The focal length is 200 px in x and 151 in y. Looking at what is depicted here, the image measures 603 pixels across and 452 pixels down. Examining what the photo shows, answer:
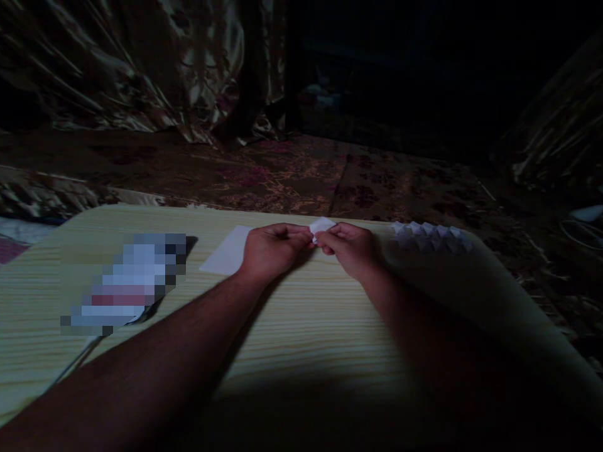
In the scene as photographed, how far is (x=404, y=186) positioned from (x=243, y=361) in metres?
0.991

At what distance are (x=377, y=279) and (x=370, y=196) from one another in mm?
657

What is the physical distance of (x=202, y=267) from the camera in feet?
1.056

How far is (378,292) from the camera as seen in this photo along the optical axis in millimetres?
249

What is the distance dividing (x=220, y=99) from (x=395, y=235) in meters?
1.026

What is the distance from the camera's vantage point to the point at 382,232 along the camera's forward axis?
399 millimetres

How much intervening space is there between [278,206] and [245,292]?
19.95 inches

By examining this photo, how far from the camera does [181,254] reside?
13.39 inches

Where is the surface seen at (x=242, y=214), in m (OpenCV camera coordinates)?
(-0.118, -0.031, 0.431)

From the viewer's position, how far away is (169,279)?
1.081ft

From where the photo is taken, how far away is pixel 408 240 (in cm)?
38.5

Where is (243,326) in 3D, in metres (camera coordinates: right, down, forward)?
(-0.066, 0.159, 0.245)

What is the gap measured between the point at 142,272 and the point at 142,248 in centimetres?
4.5

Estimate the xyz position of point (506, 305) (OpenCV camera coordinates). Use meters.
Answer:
(0.321, 0.166, 0.269)

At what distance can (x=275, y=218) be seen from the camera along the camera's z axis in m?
0.416

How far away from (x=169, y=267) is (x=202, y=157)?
0.799 metres

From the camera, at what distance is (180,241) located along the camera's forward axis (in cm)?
34.2

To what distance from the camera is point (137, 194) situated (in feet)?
2.406
